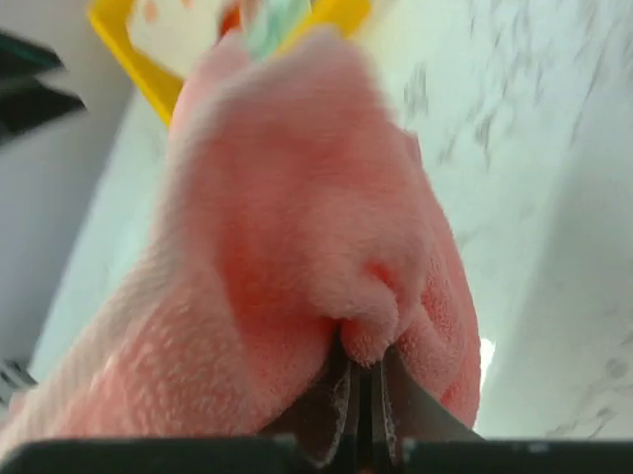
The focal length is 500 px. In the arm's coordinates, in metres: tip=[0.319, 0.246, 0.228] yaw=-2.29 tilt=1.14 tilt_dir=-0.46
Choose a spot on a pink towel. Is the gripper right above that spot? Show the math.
Pink towel: pixel (302, 233)
Spot straight below the gripper: (368, 345)
Gap right in the image ~ 0.010 m (measured parallel to the ground, though from here the point appears left of the landing spot)
Gap up in the image ~ 0.021 m
Image right, in the arm's axes = (cos(yaw), sin(yaw)) = (cos(-2.29), sin(-2.29)) = (-0.659, -0.752)
Image up, in the arm's axes = (-sin(yaw), cos(yaw)) = (0.752, -0.659)
Move = gap right * image right + gap up * image up = 0.010 * (-0.659, -0.752) + 0.021 * (0.752, -0.659) = (0.009, -0.021) m
New position = tip + move = (0.319, 0.246) + (0.009, -0.021) = (0.328, 0.225) m
Length of the move = sqrt(0.009**2 + (-0.021)**2) = 0.023 m
Lined up (within 0.02 m)? 0.023 >= 0.02, so no
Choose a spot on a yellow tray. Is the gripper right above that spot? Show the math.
Yellow tray: pixel (342, 7)
Spot straight below the gripper: (368, 345)
Gap right in the image ~ -0.145 m
Gap up in the image ~ 0.333 m
Image right, in the arm's axes = (cos(yaw), sin(yaw)) = (cos(-2.29), sin(-2.29)) = (-0.659, -0.752)
Image up, in the arm's axes = (-sin(yaw), cos(yaw)) = (0.752, -0.659)
Move = gap right * image right + gap up * image up = -0.145 * (-0.659, -0.752) + 0.333 * (0.752, -0.659) = (0.346, -0.110) m
New position = tip + move = (0.319, 0.246) + (0.346, -0.110) = (0.665, 0.136) m
Length of the move = sqrt(0.346**2 + (-0.110)**2) = 0.363 m
Lined up (within 0.02 m)? 0.363 >= 0.02, so no
